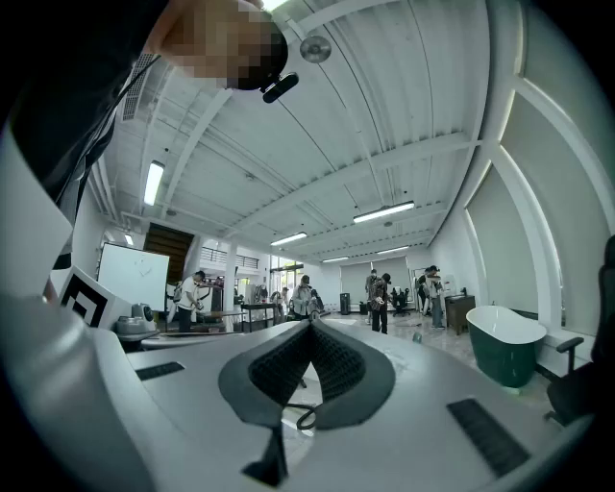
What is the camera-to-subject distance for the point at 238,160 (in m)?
1.759

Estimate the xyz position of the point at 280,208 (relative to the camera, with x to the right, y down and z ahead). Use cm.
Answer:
(-57.8, -76.0, 263.2)

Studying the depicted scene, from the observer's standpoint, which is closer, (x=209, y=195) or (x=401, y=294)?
(x=209, y=195)

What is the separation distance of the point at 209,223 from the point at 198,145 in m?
2.417

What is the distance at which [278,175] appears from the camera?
2112 millimetres

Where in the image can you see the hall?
(380, 301)

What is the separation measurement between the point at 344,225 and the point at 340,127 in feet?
8.840

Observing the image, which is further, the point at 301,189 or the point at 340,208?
the point at 340,208

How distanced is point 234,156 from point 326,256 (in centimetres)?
438.9

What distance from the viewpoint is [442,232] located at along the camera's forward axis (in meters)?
3.520

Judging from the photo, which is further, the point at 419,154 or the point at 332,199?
the point at 332,199

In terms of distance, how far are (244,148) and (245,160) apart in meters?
0.218

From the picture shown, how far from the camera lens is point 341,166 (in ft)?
6.498

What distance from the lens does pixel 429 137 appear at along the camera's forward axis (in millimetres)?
1326

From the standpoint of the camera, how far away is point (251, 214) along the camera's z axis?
10.209 ft

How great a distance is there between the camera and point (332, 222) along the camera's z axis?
3741mm

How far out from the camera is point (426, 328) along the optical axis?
295.2 centimetres

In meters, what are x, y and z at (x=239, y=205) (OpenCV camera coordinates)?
(-1.492, -0.911, 2.797)
